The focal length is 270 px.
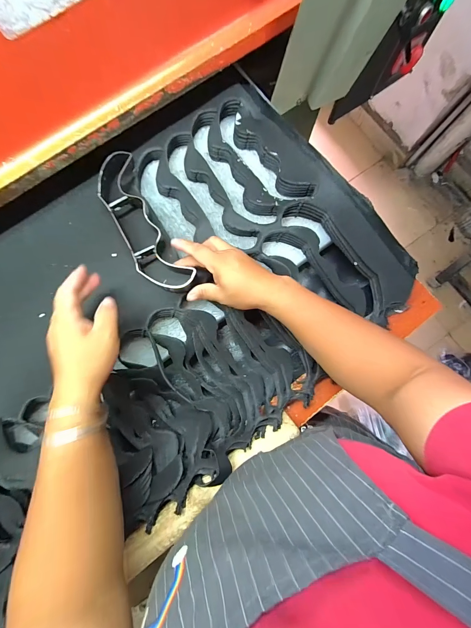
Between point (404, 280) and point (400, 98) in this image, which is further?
point (400, 98)

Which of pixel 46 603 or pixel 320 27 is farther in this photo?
pixel 320 27

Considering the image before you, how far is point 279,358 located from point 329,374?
0.242 feet

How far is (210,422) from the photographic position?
39.4 centimetres

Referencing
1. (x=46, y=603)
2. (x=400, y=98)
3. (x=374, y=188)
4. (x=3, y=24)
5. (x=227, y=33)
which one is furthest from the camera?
(x=374, y=188)

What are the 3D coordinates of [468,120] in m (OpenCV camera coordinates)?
(1.023, -0.852, 1.199)

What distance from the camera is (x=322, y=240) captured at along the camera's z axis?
443 millimetres

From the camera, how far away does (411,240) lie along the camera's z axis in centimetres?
155.7

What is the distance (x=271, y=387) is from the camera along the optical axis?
1.338 feet

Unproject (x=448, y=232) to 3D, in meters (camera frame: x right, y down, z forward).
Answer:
(1.197, -0.455, 1.531)

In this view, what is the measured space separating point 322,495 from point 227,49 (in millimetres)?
552

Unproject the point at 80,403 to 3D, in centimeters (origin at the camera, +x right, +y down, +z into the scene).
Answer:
(-15.6, 9.0, 27.3)

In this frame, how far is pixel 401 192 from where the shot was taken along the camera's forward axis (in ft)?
5.209

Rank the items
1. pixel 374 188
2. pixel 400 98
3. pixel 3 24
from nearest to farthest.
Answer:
pixel 3 24 → pixel 400 98 → pixel 374 188

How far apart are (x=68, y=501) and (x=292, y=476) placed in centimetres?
21.3

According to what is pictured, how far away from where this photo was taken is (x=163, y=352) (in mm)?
417

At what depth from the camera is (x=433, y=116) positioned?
4.122ft

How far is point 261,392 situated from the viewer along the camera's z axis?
0.405 m

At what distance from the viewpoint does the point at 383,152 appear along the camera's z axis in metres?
1.557

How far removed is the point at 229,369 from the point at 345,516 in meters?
0.241

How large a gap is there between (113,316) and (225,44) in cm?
40.8

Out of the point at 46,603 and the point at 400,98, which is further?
the point at 400,98

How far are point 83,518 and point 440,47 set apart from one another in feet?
5.864
